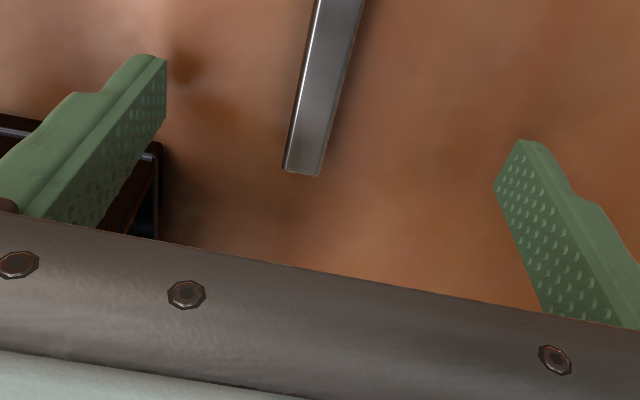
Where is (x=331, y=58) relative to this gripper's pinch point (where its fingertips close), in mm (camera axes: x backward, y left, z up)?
(11, 4, 19)

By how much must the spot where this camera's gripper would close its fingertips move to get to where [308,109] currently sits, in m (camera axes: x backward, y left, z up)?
(0.001, 0.011, 0.005)

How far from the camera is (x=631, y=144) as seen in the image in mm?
173

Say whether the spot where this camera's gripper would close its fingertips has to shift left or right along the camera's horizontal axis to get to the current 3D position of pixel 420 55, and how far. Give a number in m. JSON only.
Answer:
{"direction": "right", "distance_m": 0.026}

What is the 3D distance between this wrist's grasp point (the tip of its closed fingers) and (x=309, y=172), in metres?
0.023

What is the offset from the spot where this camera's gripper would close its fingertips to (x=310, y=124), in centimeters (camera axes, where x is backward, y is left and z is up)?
(-0.3, 1.0, 0.1)

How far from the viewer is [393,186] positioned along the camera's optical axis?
0.611 ft

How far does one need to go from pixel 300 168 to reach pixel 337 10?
5.5cm

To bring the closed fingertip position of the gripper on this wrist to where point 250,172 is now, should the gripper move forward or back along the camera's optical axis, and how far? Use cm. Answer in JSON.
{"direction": "forward", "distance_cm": 3.2}

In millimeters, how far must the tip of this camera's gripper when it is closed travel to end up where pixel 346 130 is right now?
20

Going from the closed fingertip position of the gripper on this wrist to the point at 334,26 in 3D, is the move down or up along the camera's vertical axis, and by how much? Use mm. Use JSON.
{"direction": "up", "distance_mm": 26}

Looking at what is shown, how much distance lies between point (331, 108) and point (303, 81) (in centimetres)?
1.3

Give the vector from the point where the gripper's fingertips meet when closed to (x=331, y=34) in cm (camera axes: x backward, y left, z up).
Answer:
(1.6, 0.4, 2.4)

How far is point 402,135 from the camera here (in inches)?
6.76

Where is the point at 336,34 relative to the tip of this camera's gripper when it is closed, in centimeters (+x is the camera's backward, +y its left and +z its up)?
(1.6, 0.2, 2.4)

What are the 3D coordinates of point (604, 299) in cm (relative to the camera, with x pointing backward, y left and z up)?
(-9.9, -6.0, -2.1)

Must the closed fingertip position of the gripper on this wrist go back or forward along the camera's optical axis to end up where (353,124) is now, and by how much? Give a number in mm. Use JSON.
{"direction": "forward", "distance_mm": 18}

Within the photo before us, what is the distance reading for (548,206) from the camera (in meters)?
0.125

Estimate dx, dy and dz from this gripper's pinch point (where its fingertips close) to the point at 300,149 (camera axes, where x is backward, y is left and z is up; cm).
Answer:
(-0.9, 1.4, -0.6)
